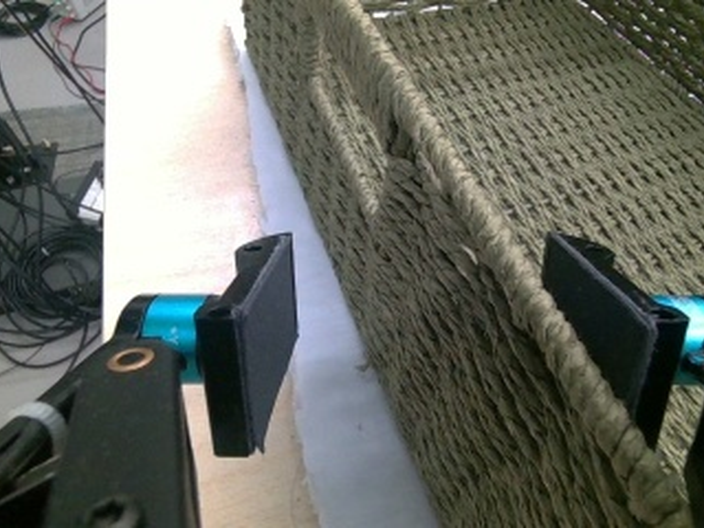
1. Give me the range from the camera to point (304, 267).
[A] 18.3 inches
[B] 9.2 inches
B
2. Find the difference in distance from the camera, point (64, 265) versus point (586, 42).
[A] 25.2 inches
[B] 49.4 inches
A
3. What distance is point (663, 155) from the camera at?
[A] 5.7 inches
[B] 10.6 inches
B
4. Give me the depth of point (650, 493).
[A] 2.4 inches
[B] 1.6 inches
A
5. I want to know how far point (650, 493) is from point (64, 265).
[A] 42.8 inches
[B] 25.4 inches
A
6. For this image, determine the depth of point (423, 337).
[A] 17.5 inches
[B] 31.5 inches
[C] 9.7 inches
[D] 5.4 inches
D
